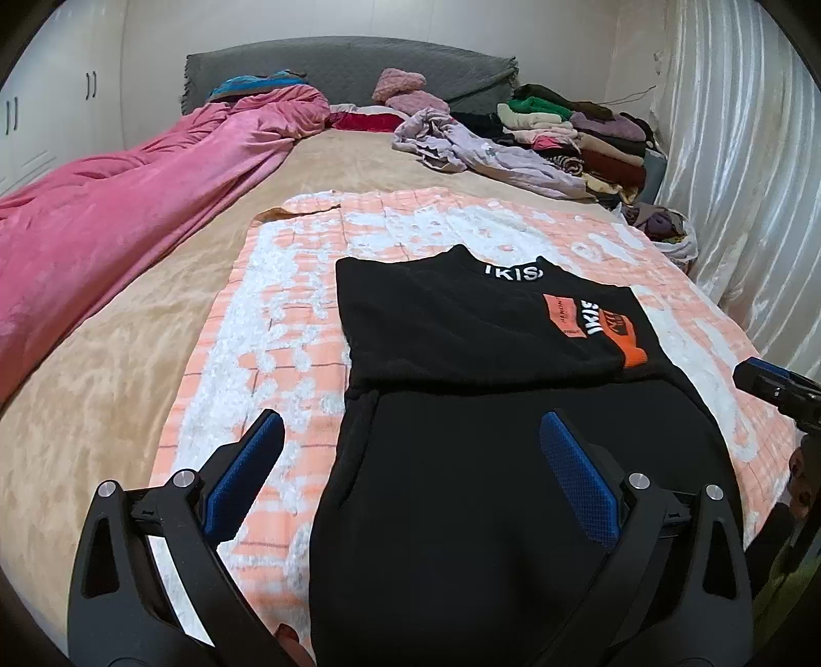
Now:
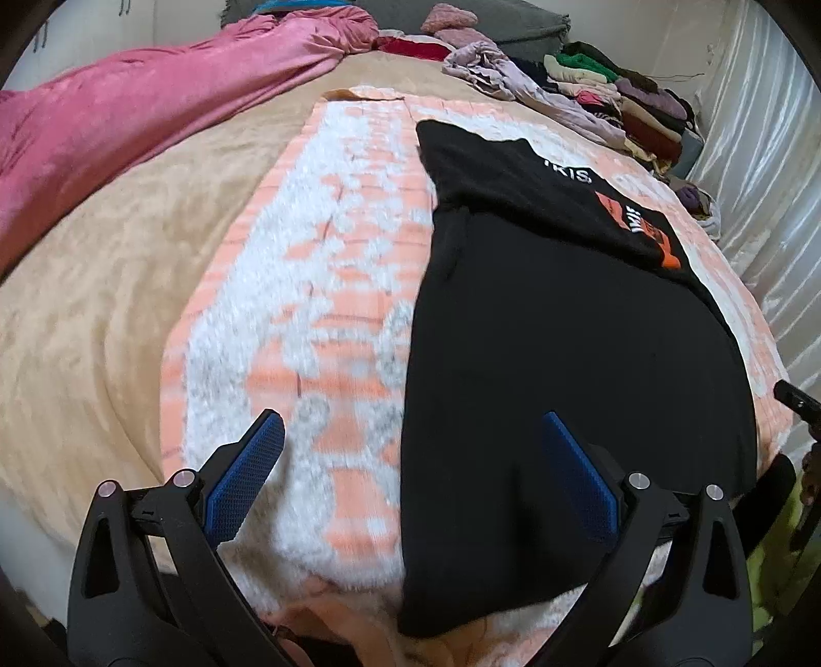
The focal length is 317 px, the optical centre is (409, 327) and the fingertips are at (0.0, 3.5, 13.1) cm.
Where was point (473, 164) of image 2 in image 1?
[388, 322]
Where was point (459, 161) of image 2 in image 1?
[374, 319]
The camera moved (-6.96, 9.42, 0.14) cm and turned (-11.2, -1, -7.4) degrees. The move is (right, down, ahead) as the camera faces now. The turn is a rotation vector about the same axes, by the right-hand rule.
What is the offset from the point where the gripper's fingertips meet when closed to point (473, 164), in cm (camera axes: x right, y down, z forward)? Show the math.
In image 1: (388, 322)
Lens distortion: too large to triangulate
Depth by eye: about 26.8 cm
Right of the camera: about 6.1 cm
Down from the camera: about -15.4 cm
From the fingertips = (right, down, depth) - fingertips = (6.1, -15.4, 26.8) - (0.0, 3.5, 13.1) = (6.1, -18.9, 13.7) cm
Would closing now pinch that exact spot? no
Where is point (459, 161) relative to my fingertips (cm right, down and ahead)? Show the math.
In image 1: (374, 319)
Lens distortion: too large to triangulate
Depth by eye: about 26.9 cm
Right of the camera: about 4.7 cm
Down from the camera: about -15.7 cm
From the fingertips = (right, down, depth) - fingertips = (4.7, -15.7, 26.9) - (0.0, 3.5, 13.1) = (4.7, -19.2, 13.8) cm
Would closing now pinch that exact spot? no
